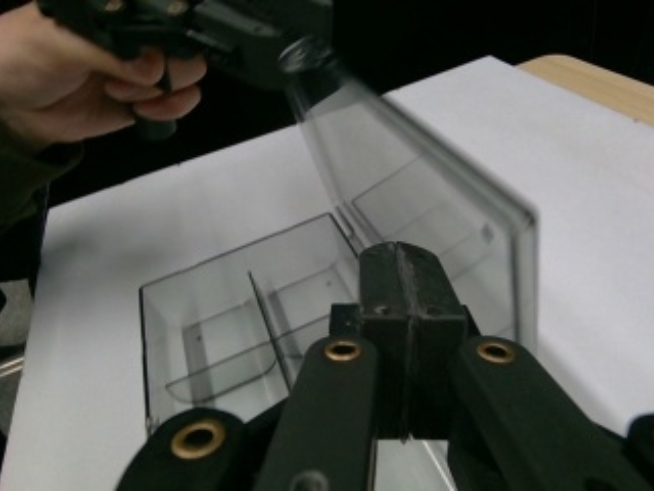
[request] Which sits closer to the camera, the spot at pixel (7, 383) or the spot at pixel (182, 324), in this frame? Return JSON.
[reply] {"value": "spot at pixel (182, 324)"}
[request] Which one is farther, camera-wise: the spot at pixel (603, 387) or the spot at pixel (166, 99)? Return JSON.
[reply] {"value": "spot at pixel (166, 99)"}
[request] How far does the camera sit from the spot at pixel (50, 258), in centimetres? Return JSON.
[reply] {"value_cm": 39.0}
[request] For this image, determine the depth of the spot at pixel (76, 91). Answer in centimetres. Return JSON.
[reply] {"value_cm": 26.0}
